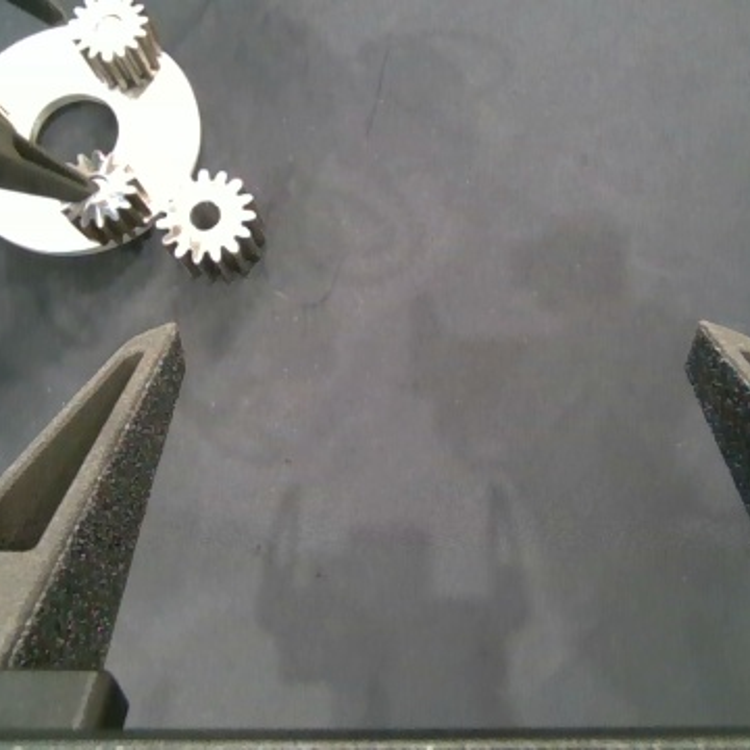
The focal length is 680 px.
### From the silver flared-tooth larger gear located at 213,240 to the smaller gear located at 111,217: what is the 3D move in camera-relative left/right, up/down and forward/back? Measure in cm. Use signs: + is right and down and forward. Format: JSON
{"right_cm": -5.1, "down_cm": -1.1, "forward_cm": -0.3}

### From this view, does the silver flared-tooth larger gear located at 213,240 appear wider than 9 centimetres? Format: JSON
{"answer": false}

